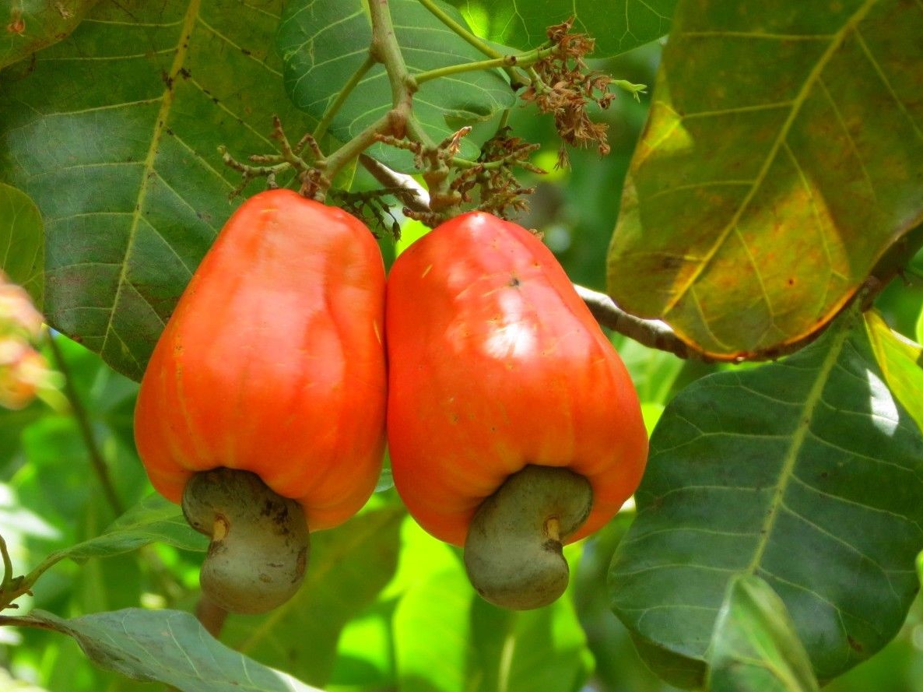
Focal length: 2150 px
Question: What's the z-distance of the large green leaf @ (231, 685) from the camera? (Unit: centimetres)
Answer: Depth: 51.6 cm.

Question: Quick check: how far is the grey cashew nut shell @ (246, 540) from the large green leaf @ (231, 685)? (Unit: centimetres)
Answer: About 6.1 cm.

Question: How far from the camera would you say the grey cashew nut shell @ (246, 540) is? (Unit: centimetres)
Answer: I'd estimate 46.9 cm.

